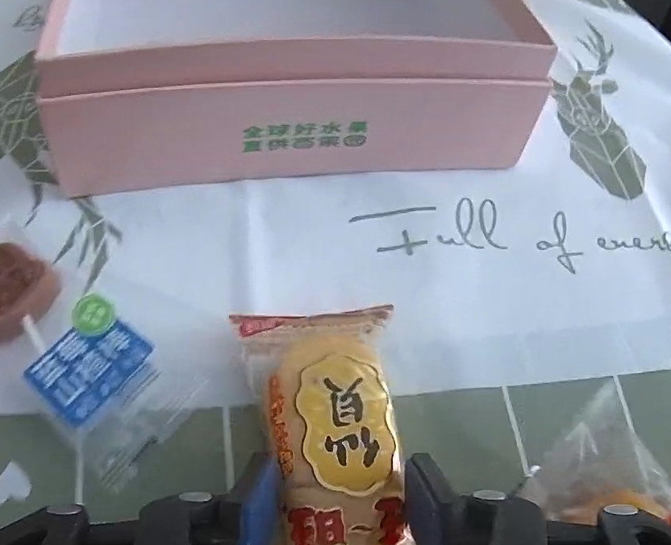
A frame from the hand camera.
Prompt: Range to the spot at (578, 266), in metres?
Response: Around 0.246 metres

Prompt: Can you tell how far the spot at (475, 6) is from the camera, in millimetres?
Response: Around 278 millimetres

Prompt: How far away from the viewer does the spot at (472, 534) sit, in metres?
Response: Around 0.095 metres

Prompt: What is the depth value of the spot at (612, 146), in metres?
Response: Around 0.297 metres

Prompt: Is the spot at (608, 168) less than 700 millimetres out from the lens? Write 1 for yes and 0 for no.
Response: 1

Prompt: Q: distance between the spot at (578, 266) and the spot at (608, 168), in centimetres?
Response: Around 7.4 centimetres

